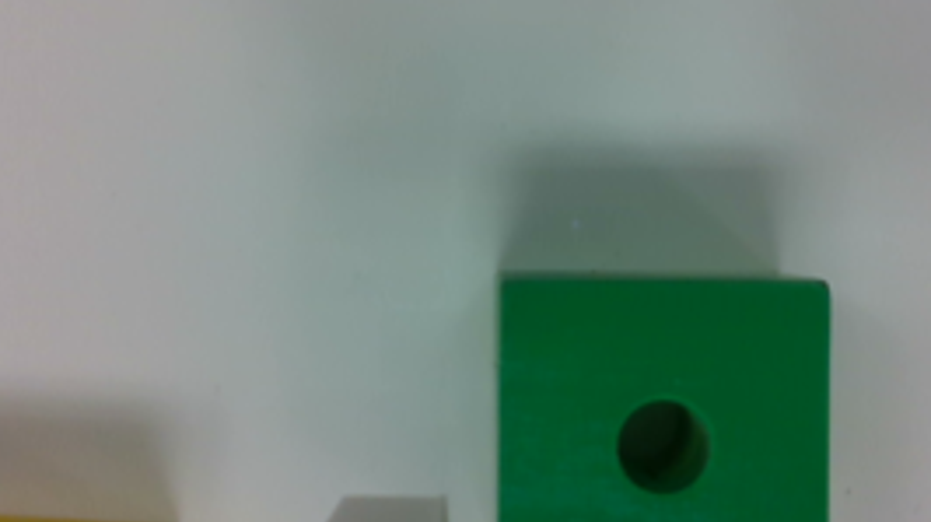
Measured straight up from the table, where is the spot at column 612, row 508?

Its height is 28mm.

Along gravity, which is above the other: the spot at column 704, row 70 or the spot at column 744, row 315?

The spot at column 744, row 315 is higher.

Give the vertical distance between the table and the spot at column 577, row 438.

It's 28mm up.

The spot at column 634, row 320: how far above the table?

It's 27mm up.

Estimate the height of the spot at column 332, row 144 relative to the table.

It's 0mm up.

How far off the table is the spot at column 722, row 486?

It's 28mm up.

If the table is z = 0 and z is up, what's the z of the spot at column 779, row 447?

Its height is 28mm.

